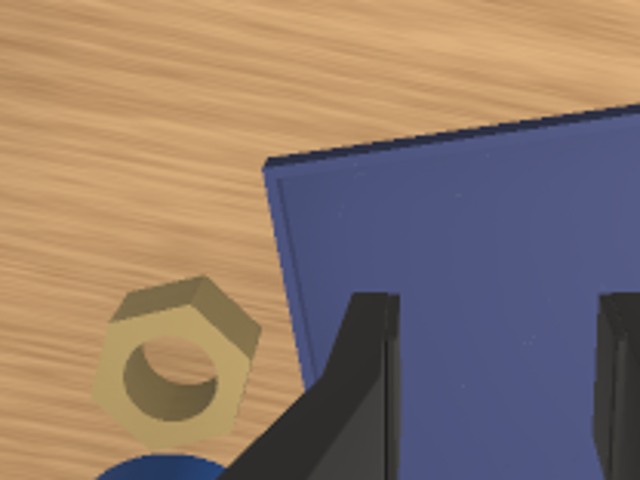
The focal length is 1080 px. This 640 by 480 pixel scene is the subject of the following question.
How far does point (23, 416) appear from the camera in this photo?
0.328 meters

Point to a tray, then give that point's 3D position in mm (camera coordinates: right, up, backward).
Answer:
(512, 352), at (54, -31, -306)

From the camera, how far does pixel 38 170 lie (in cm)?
30.1

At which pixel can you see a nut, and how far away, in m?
[152,392], 0.311 m

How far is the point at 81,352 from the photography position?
0.320 m

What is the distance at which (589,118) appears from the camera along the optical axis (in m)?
0.275

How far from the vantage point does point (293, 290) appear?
296mm

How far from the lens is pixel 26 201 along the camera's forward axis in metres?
0.305

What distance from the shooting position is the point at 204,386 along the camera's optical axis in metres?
0.317
